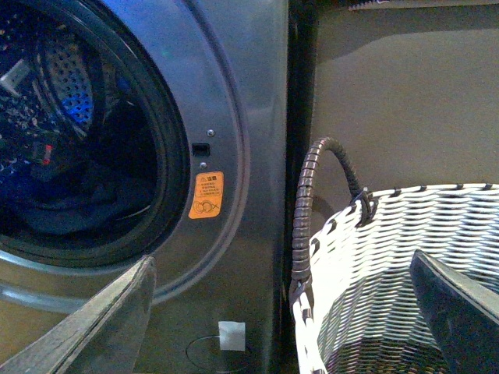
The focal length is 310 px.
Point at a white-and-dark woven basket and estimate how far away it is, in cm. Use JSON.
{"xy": [406, 248], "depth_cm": 37.9}
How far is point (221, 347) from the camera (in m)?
0.489
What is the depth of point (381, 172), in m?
0.348
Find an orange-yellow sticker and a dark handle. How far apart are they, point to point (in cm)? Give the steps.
Orange-yellow sticker: at (207, 195), depth ≈ 35.5 cm
Dark handle: at (308, 195), depth ≈ 20.5 cm
Offset in the image plane ≈ 8.8 cm
Depth offset = 35.5 - 20.5 = 15.0 cm
Straight-line distance = √(offset in the image plane² + depth offset²) = √(8.8² + 15.0²) = 17.4 cm
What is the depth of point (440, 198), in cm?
34.5
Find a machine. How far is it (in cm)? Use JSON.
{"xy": [249, 93], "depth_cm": 29.4}
